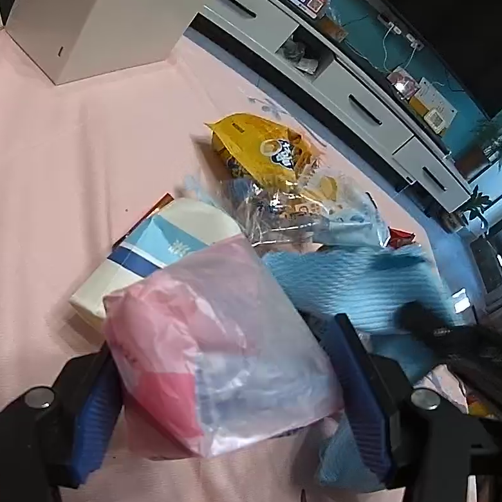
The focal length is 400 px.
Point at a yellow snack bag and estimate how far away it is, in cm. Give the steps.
Location: (259, 147)
Endpoints: (212, 135), (312, 168)
Size in pixels = sqrt((312 - 212)^2 + (168 - 135)^2) = 105 px
Real size ≈ 9.7 cm
Distance = focal length * real size / size in pixels = 400 * 9.7 / 105 = 37.0 cm
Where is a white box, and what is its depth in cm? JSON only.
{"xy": [87, 14], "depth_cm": 26.8}
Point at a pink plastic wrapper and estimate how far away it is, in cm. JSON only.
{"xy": [219, 362], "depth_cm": 8.6}
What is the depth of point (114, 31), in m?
0.317
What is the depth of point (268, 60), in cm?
184.5
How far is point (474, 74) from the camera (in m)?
1.907
